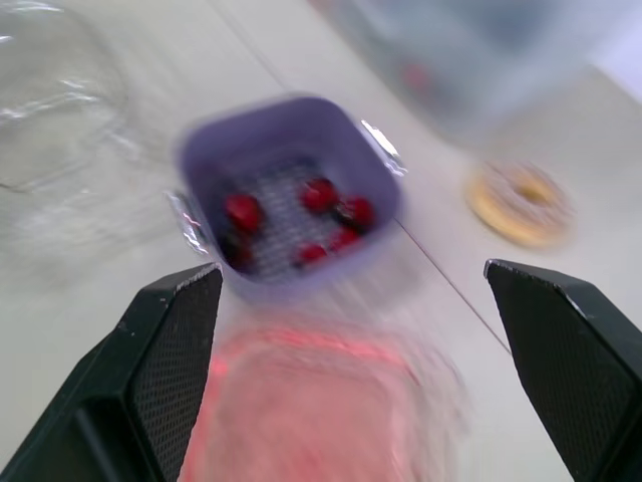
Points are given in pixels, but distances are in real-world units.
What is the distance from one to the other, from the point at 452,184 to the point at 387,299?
0.448 feet

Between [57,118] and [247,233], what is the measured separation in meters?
0.204

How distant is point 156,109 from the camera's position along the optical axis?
1.178 feet

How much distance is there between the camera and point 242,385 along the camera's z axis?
0.858ft

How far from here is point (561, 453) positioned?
0.073 metres

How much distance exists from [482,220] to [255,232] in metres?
0.204

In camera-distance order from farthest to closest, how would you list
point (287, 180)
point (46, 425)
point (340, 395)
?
1. point (287, 180)
2. point (340, 395)
3. point (46, 425)

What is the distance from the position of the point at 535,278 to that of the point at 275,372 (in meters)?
0.219

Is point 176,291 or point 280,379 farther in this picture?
point 280,379

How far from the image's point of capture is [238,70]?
39.8 centimetres

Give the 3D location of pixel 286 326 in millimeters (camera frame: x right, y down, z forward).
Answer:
(-27, 62, 291)

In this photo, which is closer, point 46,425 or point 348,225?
point 46,425

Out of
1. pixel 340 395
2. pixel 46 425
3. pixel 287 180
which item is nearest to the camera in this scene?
pixel 46 425

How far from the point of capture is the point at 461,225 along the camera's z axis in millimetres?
353

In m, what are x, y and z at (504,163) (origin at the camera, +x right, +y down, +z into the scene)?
(0.165, -0.073, 0.356)

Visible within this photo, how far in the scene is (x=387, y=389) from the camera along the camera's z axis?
0.888 feet

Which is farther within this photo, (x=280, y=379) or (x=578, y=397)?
(x=280, y=379)

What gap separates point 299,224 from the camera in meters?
0.329

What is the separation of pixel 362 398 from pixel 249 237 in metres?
0.149

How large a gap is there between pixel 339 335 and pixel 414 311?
0.065m

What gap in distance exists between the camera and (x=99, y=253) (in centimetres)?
29.6

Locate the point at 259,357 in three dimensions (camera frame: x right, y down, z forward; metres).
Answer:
(-0.044, 0.080, 0.274)

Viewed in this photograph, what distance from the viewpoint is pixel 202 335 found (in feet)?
0.281
